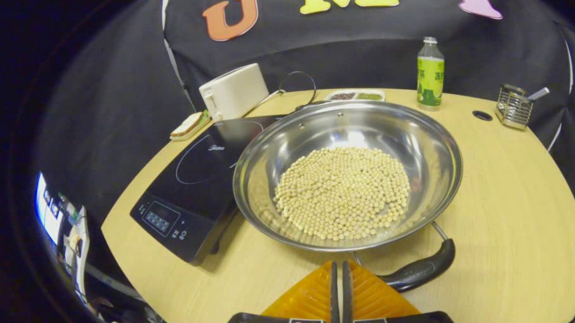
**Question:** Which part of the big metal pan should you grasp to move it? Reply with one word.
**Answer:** Handle

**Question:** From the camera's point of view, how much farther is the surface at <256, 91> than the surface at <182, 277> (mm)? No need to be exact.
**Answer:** around 435 millimetres

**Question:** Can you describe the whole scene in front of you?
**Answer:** A large metal pan holding many small, round, pale beans sits on a light wood-coloured table, with a black electric cooktop to its left. Behind them are a white appliance, a bottle with a green label and a wire container, and a dark cloth backdrop with colourful letters hangs at the back. The tips of my gripper show at the bottom.

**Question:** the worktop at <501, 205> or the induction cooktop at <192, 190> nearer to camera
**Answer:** the worktop

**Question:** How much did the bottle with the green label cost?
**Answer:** I can't tell from the photo.

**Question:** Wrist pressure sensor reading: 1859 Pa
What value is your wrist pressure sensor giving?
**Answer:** 1859 Pa

